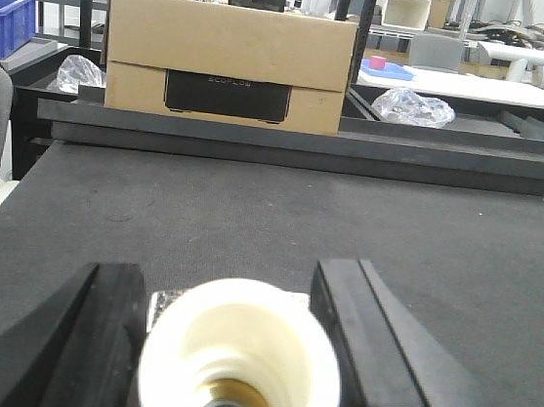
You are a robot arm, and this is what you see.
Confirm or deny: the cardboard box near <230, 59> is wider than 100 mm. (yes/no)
yes
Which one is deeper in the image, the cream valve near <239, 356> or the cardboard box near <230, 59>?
the cardboard box
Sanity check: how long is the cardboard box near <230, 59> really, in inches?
18.1 in
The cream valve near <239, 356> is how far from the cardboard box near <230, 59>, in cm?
82.9 cm
